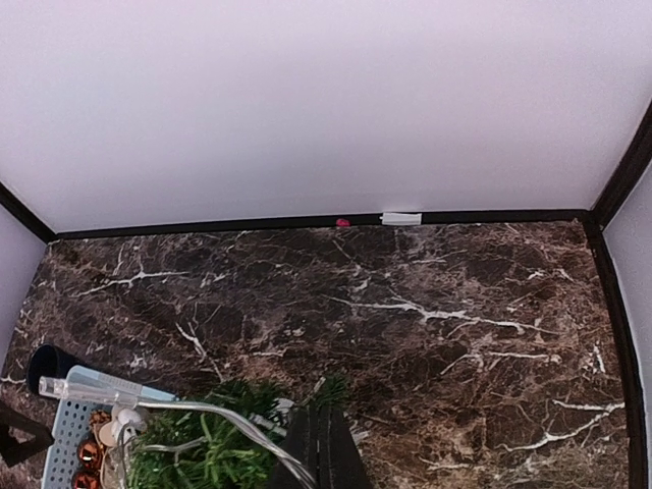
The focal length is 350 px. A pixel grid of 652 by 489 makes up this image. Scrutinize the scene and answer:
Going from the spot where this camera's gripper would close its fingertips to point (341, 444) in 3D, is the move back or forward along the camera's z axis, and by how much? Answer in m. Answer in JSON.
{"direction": "back", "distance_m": 0.022}

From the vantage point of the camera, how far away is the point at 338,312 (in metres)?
0.461

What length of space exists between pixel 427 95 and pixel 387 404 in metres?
0.370

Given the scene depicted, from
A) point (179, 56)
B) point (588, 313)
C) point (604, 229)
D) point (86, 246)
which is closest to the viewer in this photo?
point (179, 56)

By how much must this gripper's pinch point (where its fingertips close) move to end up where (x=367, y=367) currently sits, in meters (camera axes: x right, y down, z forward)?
(0.062, 0.099, 0.319)

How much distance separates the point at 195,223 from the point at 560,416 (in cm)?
65.1

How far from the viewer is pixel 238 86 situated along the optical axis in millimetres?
382

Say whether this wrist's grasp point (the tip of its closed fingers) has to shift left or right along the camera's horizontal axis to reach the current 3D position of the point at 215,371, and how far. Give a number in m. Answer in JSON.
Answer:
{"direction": "left", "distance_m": 0.139}

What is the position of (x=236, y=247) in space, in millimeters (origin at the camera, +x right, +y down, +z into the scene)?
(-128, 3, 552)

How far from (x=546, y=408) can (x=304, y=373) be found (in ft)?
1.030

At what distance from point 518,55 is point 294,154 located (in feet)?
1.034

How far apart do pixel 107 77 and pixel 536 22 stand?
0.517m

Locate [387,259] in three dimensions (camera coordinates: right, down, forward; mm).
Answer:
(101, 20, 490)

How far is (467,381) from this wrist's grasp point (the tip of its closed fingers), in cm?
35.6

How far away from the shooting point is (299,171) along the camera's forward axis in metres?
0.497

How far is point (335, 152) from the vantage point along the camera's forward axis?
46.0 cm

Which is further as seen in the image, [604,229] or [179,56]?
[604,229]

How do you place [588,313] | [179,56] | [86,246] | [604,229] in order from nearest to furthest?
[179,56]
[588,313]
[604,229]
[86,246]

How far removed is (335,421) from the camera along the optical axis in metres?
0.082

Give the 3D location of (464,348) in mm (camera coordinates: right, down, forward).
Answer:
(185, 130, 400)

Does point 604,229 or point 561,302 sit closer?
point 561,302

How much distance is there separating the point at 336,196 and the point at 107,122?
1.217 feet

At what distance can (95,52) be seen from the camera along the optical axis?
33.3cm

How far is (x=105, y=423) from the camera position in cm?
39.4

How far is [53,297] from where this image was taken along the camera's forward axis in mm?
576

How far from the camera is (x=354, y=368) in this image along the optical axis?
415mm

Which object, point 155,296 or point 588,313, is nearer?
point 588,313
